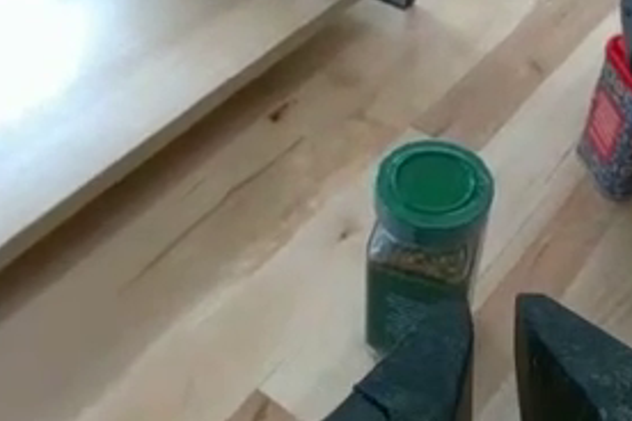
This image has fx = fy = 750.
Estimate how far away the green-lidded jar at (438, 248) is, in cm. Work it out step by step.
Real size ≈ 4.2 cm
Opposite edges: (370, 241), (477, 253)
Apparent size = √((477 − 370)² + (253 − 241)²) = 108 px
Depth = focal length × real size / apparent size = 750 × 4.2 / 108 = 29.2 cm
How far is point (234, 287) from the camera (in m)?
0.370
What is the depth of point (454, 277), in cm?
29.8
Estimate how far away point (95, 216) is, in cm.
39.4
